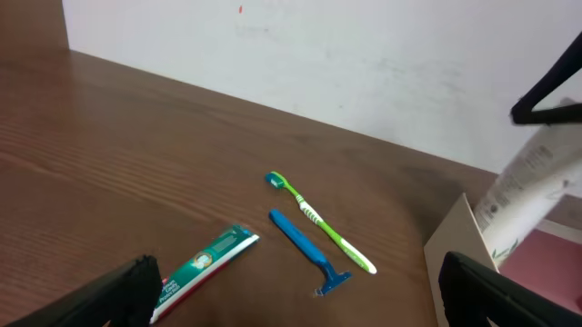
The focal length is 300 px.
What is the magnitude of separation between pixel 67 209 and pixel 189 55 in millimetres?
398

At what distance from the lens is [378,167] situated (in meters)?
0.515

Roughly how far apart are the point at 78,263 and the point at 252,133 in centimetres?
31.6

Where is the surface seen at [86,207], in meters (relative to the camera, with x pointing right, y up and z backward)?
(-0.210, -0.044, -0.297)

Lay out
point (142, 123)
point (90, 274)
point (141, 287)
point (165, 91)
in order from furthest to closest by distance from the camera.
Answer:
point (165, 91) → point (142, 123) → point (90, 274) → point (141, 287)

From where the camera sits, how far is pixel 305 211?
14.41 inches

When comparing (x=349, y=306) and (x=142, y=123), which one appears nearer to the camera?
(x=349, y=306)

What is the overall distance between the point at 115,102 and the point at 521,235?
0.573 m

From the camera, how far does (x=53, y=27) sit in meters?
0.574

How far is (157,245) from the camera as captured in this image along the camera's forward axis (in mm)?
281

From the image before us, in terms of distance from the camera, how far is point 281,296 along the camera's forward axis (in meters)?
0.268

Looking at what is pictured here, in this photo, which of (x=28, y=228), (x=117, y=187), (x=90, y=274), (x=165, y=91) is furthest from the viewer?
(x=165, y=91)

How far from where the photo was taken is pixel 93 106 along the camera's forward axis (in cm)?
45.8

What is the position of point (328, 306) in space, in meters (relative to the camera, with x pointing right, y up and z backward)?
(0.032, -0.131, -0.271)

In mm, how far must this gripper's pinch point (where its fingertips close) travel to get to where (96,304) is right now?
52

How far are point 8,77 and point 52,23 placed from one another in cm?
16.8

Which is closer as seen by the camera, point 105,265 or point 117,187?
point 105,265

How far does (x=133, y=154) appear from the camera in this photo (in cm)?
38.5

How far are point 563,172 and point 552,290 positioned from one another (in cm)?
20.4

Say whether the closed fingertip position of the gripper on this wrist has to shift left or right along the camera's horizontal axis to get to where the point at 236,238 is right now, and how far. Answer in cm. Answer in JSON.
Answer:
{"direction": "left", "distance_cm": 5.6}

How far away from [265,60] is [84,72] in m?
0.340

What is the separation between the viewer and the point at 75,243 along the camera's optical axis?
262 millimetres

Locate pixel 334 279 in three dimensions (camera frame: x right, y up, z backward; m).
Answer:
(0.040, -0.113, -0.290)

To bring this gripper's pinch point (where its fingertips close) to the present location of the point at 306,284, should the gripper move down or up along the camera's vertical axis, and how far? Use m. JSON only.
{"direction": "down", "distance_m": 0.083}

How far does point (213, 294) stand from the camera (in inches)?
9.99

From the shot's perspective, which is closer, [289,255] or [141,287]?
[141,287]

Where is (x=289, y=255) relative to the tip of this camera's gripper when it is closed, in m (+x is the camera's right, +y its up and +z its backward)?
(-0.003, -0.062, -0.214)
